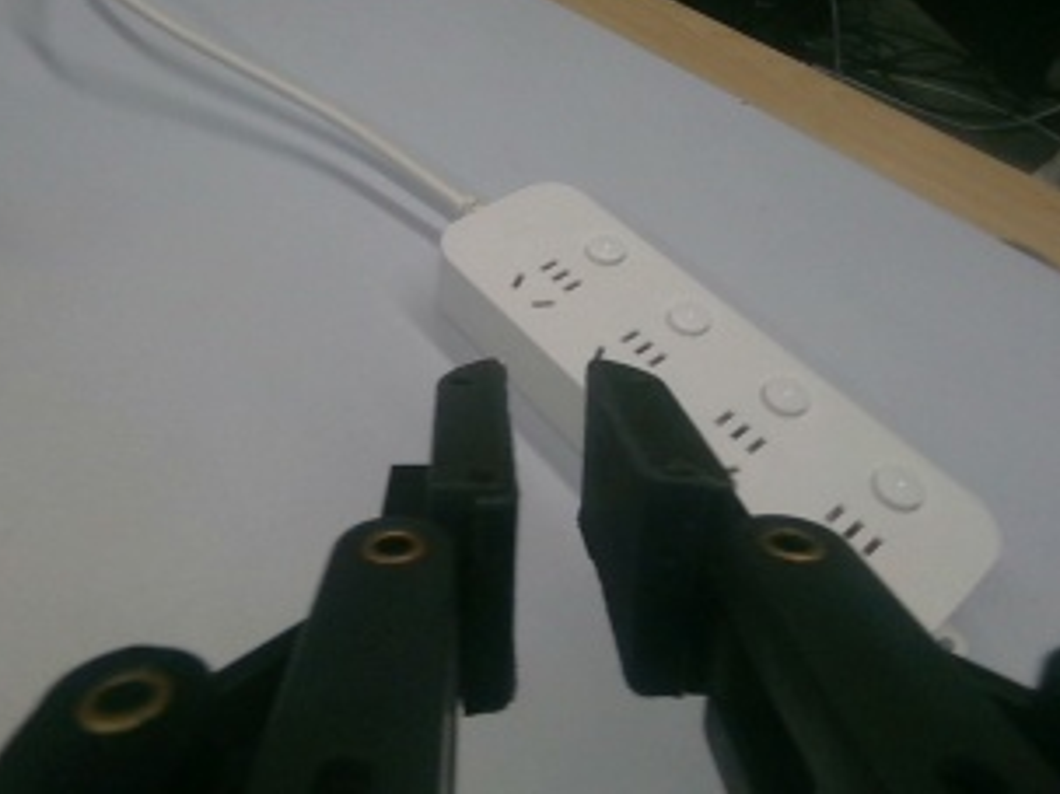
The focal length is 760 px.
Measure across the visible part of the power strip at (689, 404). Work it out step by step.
Real size ~ 19.8 cm
Edges: (456, 224), (954, 609)
Size in pixels = sqrt((954 - 456)**2 + (609 - 224)**2) = 629 px
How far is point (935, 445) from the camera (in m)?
0.270
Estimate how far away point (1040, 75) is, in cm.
164.5
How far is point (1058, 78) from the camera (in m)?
1.681
